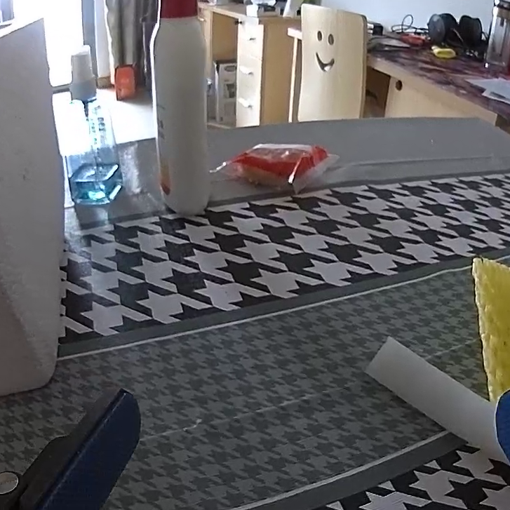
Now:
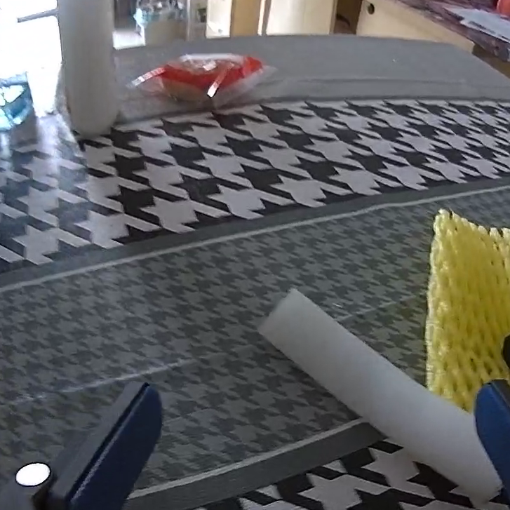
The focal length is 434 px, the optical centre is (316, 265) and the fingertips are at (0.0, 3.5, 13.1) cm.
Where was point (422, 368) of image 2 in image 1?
[486, 391]
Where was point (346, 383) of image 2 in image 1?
[435, 405]
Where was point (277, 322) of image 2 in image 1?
[379, 363]
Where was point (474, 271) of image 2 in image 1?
out of view
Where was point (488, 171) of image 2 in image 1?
out of view
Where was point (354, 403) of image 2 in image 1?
[442, 419]
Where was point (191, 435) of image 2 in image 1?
[323, 449]
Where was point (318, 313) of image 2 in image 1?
[410, 355]
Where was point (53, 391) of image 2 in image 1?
[201, 423]
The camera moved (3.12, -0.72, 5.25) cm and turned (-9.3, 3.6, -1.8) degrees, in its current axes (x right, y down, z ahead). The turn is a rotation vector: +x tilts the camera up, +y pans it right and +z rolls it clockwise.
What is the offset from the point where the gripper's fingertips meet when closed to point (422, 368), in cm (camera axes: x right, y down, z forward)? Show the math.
Match in image 1: (486, 391)
Lens distortion: too large to triangulate
Depth by eye ≈ 16.6 cm
Right of the camera ≈ 4.2 cm
Down from the camera ≈ 4.1 cm
Offset = (right, down, depth) - fingertips = (4.2, 4.1, 16.6) - (0.0, 3.5, 13.1) = (4.2, 0.6, 3.5) cm
Between the fingers? no
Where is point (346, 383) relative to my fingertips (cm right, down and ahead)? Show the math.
Match in image 1: (435, 405)
Lens distortion: too large to triangulate
Depth by eye ≈ 14.6 cm
Right of the camera = (x - centre x) * depth / focal length = (346 - 316) * 14.6 / 434 = 1.0 cm
Down from the camera = (y - centre y) * depth / focal length = (383 - 265) * 14.6 / 434 = 4.0 cm
Offset = (right, down, depth) - fingertips = (1.0, 4.0, 14.6) - (0.0, 3.5, 13.1) = (1.0, 0.5, 1.5) cm
Between the fingers? maybe
